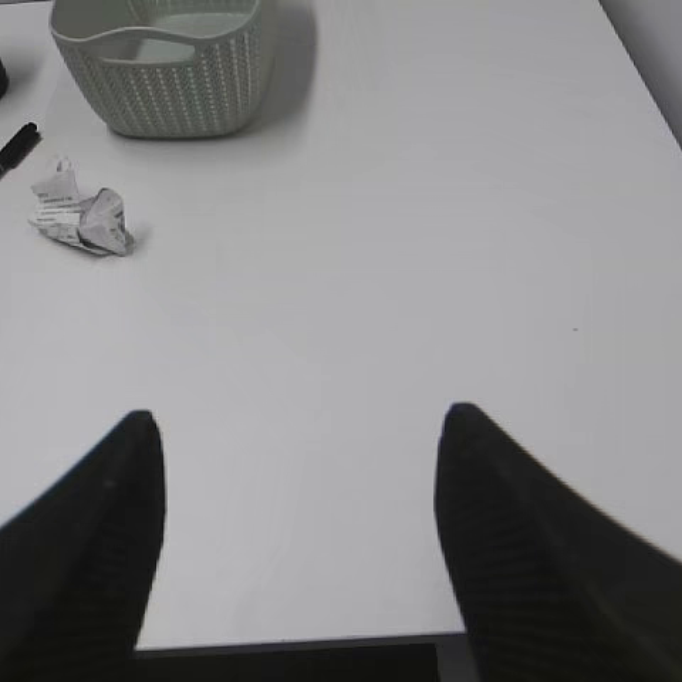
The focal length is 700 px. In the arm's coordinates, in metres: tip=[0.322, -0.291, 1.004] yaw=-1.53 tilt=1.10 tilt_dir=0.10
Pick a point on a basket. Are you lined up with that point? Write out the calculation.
Basket: at (162, 64)
Going straight down, the gripper lands: below the image
Error right in the image: about -0.103 m
Error up in the image: about 0.368 m
Image right, in the arm's axes = (cos(yaw), sin(yaw)) = (cos(-1.53), sin(-1.53)) = (0.041, -0.999)
Image up, in the arm's axes = (-sin(yaw), cos(yaw)) = (0.999, 0.041)
Move = error right * image right + error up * image up = -0.103 * (0.041, -0.999) + 0.368 * (0.999, 0.041) = (0.363, 0.118) m
New position = tip + move = (0.322, -0.291) + (0.363, 0.118) = (0.685, -0.173) m
Distance to move = sqrt(0.363^2 + 0.118^2) = 0.382 m
Lined up (within 0.02 m)? 0.382 >= 0.02, so no
